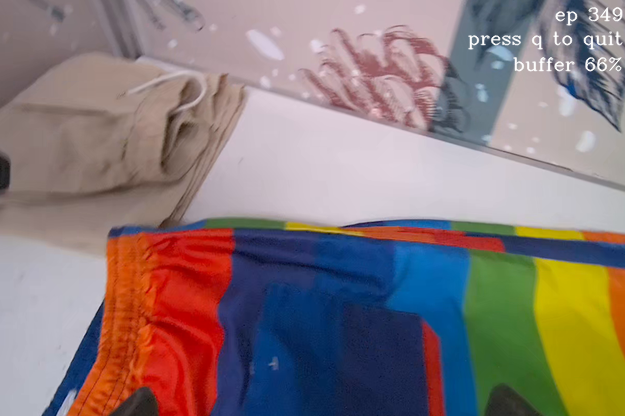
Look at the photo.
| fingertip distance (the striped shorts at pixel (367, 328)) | 19.5 centimetres |
